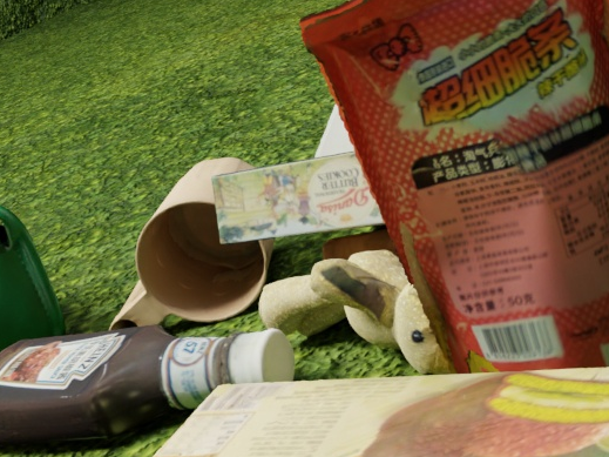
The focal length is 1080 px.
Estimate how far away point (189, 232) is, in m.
0.692
